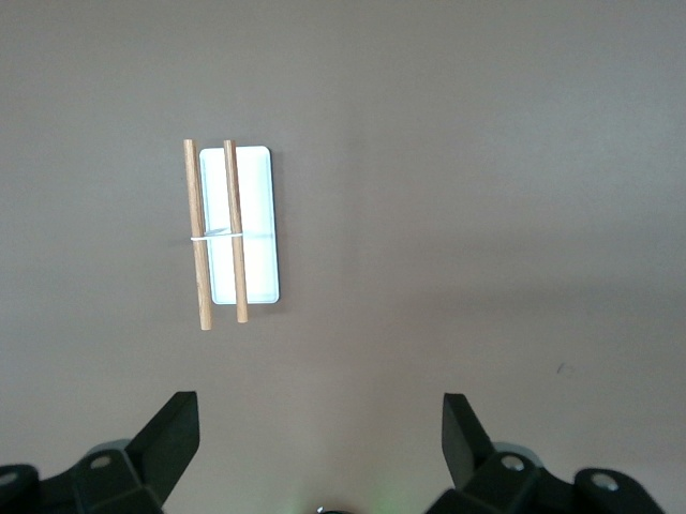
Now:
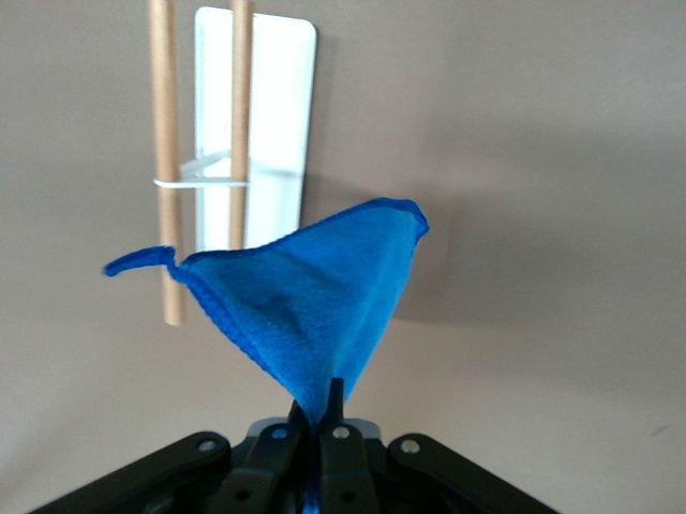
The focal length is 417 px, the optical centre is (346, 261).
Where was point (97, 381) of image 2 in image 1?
[141, 424]
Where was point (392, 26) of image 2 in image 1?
[312, 140]
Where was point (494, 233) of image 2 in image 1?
[402, 248]
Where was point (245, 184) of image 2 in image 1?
[241, 234]
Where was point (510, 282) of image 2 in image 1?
[422, 278]
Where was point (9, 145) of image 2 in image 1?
[82, 251]
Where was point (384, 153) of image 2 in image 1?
[322, 211]
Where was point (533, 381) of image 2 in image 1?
[460, 349]
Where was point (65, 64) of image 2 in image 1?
[121, 195]
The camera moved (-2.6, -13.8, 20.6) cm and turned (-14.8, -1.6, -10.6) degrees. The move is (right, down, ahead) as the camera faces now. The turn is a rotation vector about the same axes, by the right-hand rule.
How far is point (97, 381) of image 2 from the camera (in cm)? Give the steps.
Match in image 1: (141, 424)
Lens distortion: small
Without the rotation = (141, 424) rotated by (14.8, 1.6, 10.6) degrees = (150, 272)
Disparity in y = 272 − 381 = -109 px
Pixels from centre = 272 − 261 = 11 px
Depth = (focal length × move down − pixels from centre × move ahead) / disparity = (417 × (-13.8) − 11 × 20.6) / (-109) = (-5754.6 − 226.6) / (-109) = -5981.2 / (-109) = 54.9 cm
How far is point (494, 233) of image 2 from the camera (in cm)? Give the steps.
Match in image 1: (402, 248)
Lens distortion: small
Without the rotation = (402, 248) rotated by (14.8, 1.6, 10.6) degrees = (428, 150)
Disparity in y = 150 − 233 = -83 px
Pixels from centre = 150 − 261 = -111 px
Depth = (focal length × move down − pixels from centre × move ahead) / disparity = (417 × (-13.8) − (-111) × 20.6) / (-83) = (-5754.6 − (-2286.6)) / (-83) = -3468 / (-83) = 41.8 cm
